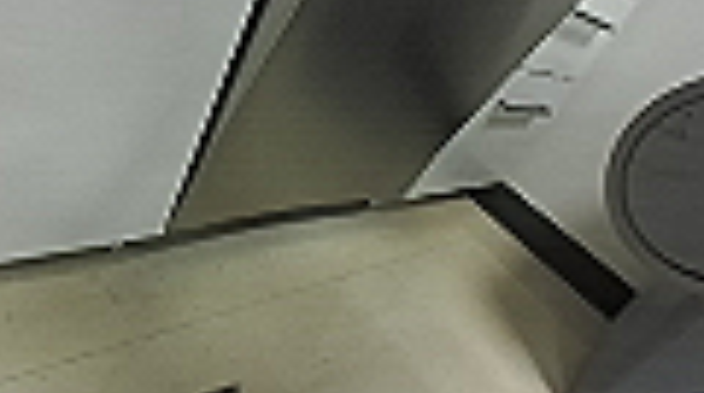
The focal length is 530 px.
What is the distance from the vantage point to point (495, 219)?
1.72 m

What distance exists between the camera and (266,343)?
86.6 cm

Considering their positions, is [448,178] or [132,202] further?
[448,178]

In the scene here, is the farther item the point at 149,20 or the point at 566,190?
the point at 566,190

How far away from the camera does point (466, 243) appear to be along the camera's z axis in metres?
1.49

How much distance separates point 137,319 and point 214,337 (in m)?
0.12

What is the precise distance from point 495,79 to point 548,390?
2.137 feet

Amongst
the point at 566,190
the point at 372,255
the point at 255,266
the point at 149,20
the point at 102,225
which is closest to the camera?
the point at 149,20

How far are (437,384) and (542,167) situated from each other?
873 millimetres

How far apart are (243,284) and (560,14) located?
83.8cm

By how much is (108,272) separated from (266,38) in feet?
1.50

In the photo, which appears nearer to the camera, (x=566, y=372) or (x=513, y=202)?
(x=566, y=372)

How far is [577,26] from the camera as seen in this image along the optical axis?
1256mm

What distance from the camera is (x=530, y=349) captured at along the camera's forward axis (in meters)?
1.22

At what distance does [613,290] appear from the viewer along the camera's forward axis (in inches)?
60.82

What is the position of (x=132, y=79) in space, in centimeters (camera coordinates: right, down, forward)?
(-23.7, -12.7, 55.9)

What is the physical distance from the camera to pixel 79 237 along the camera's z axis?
0.69 m

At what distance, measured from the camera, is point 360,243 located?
4.045 ft

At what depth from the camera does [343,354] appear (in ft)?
3.06

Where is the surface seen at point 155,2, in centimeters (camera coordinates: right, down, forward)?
(-19.6, -19.3, 51.7)

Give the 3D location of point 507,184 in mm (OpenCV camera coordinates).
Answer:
(484, -37, 1710)

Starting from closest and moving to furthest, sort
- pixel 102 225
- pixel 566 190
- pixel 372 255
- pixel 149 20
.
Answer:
pixel 149 20 < pixel 102 225 < pixel 372 255 < pixel 566 190

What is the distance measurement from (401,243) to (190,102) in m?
0.79
